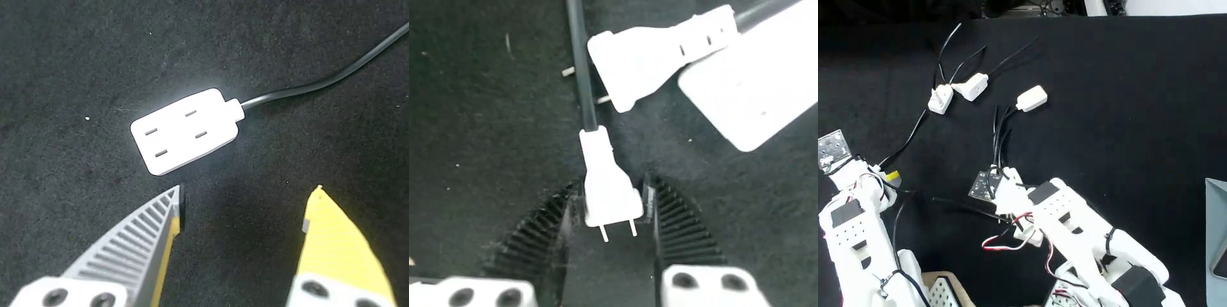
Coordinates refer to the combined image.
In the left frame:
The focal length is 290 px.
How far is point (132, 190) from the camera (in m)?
0.160
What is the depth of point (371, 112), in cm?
16.2
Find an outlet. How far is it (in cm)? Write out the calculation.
Location: (184, 130)
Edges: (140, 151), (241, 104)
Apparent size = sqrt((241 - 140)^2 + (151 - 104)^2) = 111 px
Physical size ≈ 5.7 cm
Depth = focal length * physical size / apparent size = 290 * 5.7 / 111 = 14.9 cm
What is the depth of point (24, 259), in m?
0.158
